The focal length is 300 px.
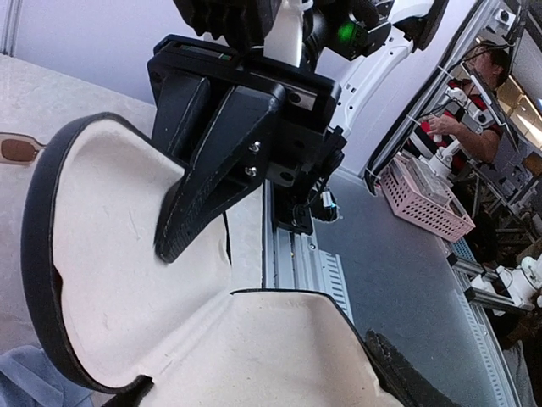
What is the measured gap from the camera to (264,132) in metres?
0.123

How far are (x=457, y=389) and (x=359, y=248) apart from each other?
30.7 centimetres

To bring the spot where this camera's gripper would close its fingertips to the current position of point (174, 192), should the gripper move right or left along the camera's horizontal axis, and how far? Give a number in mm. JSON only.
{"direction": "left", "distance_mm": 37}

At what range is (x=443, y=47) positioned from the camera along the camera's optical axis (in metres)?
0.550

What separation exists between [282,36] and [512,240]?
3692mm

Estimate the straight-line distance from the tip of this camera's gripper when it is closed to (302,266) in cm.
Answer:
32.3

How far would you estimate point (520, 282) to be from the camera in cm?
65.3

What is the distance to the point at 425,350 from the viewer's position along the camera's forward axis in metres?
0.386

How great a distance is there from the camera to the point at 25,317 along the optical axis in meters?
0.188

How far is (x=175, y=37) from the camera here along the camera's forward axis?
136 mm

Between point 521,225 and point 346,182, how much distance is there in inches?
127.79

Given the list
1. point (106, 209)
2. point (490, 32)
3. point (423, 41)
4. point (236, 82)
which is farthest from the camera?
point (490, 32)

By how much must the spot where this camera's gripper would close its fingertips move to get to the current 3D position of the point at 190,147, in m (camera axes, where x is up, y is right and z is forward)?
(0.074, -0.035, 0.026)

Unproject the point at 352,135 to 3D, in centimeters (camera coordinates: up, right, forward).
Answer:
(16.9, 19.9, 70.5)

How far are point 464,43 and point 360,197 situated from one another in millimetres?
454

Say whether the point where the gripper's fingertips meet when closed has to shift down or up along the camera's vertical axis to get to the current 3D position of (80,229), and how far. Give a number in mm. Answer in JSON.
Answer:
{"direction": "up", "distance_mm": 45}

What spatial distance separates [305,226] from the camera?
47.2 cm

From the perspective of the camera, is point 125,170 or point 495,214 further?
point 495,214

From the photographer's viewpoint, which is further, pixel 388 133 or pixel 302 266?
pixel 388 133

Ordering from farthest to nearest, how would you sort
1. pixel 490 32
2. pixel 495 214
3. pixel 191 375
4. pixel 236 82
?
1. pixel 495 214
2. pixel 490 32
3. pixel 236 82
4. pixel 191 375

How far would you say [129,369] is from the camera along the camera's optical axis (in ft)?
0.203

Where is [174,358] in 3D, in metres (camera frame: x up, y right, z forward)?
(-0.049, -0.031, 0.084)

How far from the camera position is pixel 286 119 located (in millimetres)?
140

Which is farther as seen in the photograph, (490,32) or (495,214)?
(495,214)

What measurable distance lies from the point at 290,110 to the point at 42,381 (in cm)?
25.2

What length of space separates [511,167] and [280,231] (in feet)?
13.625

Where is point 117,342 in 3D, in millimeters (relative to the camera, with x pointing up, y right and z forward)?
(-34, -38, 62)
